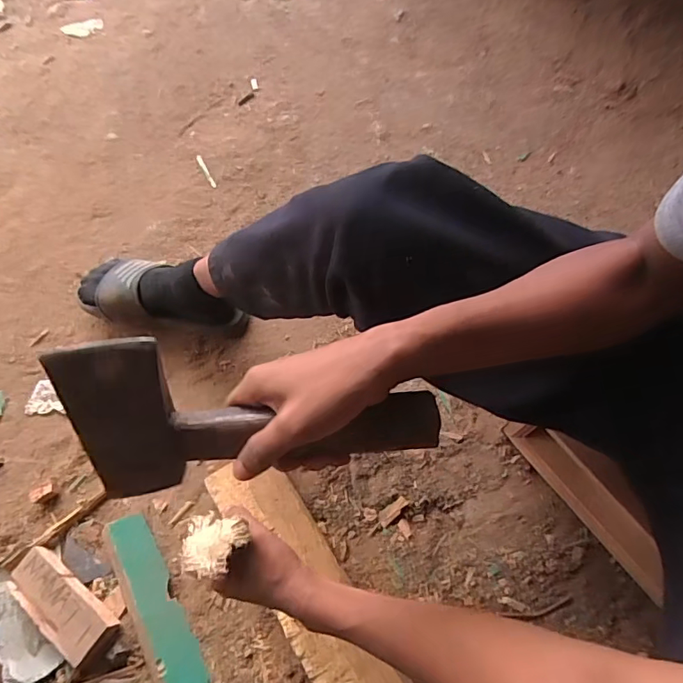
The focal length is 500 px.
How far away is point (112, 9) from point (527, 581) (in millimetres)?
1366

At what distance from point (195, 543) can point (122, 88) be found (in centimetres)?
96.4

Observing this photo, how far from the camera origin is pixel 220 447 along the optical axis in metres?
0.332

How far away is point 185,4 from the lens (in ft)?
3.573

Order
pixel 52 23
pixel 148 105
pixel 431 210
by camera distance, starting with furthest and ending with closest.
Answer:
pixel 52 23
pixel 148 105
pixel 431 210

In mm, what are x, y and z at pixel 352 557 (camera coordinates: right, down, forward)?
(15, 288, 658)

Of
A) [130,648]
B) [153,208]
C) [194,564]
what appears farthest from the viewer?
[153,208]

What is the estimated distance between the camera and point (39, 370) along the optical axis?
31.51 inches

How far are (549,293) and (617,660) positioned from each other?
0.232 m

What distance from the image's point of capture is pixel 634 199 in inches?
31.96

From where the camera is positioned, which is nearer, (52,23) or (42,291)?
(42,291)

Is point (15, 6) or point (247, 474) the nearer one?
point (247, 474)

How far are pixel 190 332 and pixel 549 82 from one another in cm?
80.5

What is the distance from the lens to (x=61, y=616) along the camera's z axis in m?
0.629

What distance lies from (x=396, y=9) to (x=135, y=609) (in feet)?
3.830

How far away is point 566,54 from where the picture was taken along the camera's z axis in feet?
3.140

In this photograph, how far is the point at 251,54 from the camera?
102.5 centimetres

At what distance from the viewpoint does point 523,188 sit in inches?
33.48

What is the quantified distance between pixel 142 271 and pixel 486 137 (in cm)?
64.1

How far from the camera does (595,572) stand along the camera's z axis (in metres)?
0.636

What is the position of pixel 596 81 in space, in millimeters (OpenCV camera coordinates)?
(478, -487, 927)

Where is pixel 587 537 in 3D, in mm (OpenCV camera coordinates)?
(323, 257, 649)

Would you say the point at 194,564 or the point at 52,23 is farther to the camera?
the point at 52,23
